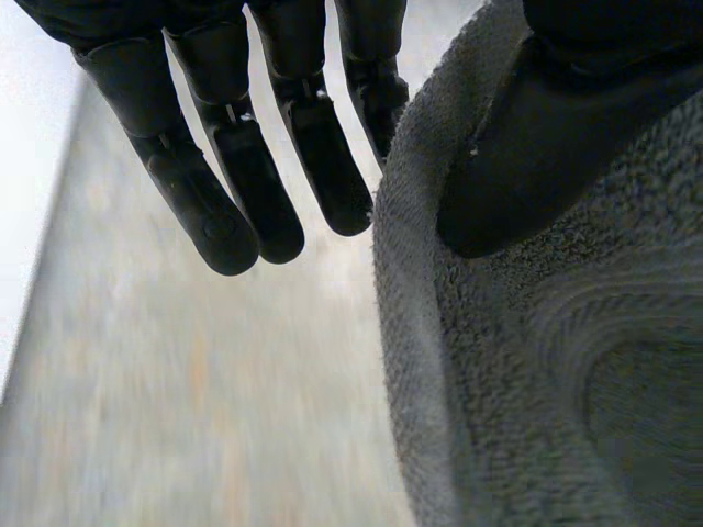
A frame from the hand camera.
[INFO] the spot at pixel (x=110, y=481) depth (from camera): 46 cm.
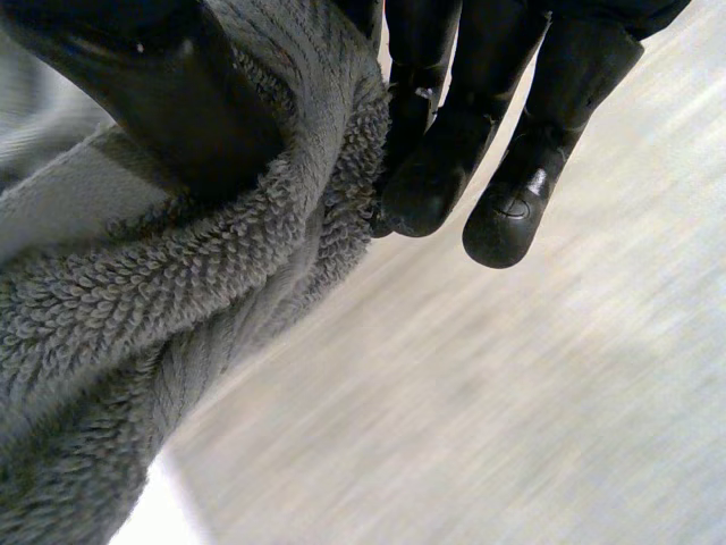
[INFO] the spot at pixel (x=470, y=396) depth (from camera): 55 cm.
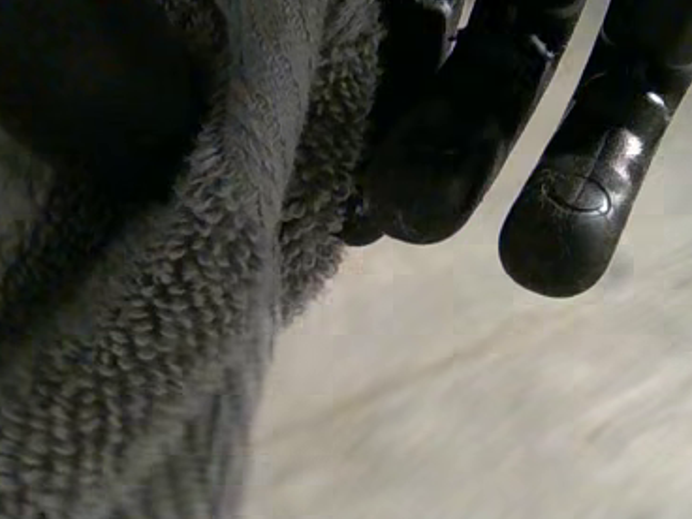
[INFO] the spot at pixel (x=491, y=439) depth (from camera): 64 cm.
